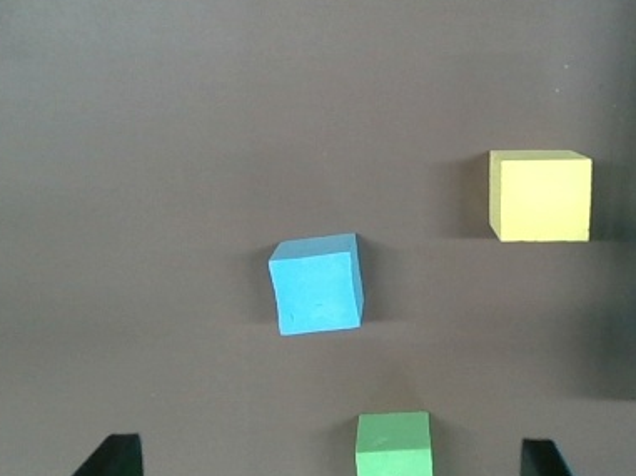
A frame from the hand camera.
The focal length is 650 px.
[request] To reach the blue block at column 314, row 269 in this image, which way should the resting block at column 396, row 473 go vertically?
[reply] Up
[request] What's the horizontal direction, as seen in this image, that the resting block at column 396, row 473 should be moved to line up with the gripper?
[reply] Left
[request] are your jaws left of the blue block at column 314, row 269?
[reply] No
